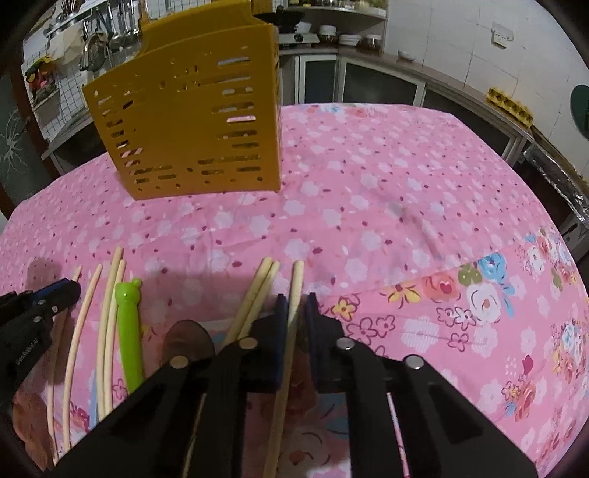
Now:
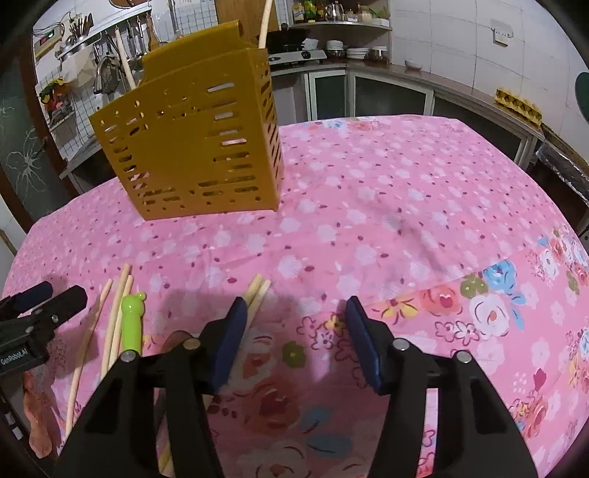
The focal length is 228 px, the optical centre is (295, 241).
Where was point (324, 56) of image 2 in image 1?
[317, 40]
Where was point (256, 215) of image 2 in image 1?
[257, 196]
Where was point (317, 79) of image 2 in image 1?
[307, 63]
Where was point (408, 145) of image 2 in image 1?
[405, 135]
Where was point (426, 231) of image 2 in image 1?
[426, 220]
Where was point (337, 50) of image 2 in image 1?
[329, 35]
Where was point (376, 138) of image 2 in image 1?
[373, 125]
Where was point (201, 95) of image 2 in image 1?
[210, 67]
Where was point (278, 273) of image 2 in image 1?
[285, 256]
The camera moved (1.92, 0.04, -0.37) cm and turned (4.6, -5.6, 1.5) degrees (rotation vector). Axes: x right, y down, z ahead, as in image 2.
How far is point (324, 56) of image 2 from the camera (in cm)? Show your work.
Match in image 1: (317, 40)
Lens distortion: too large to triangulate
Depth by eye ≈ 94.4 cm
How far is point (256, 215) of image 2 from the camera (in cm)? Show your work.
Match in image 1: (257, 196)
Lens distortion: small
Corrected for the turn = (257, 196) rotated by (-4.6, 5.6, -1.5) degrees = (279, 216)
Disparity in x = 279 − 256 = 23 px
Pixels from centre = 279 − 295 = -16 px
Depth = (focal length × move right − pixels from centre × move ahead) / disparity = (228 × 1.92 − (-16) × (-0.37)) / 23 = (437.76 − 5.92) / 23 = 431.84 / 23 = 18.8 cm
